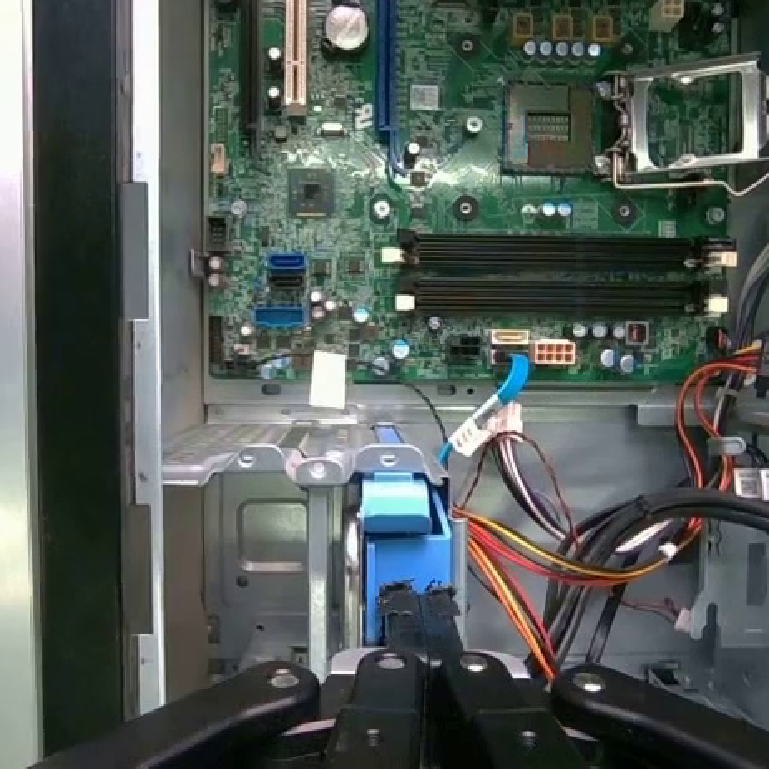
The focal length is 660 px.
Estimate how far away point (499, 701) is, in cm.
10.0
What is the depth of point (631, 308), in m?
0.306
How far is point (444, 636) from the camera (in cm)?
13.3
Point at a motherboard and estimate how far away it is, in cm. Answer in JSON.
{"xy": [421, 216], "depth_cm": 30.6}
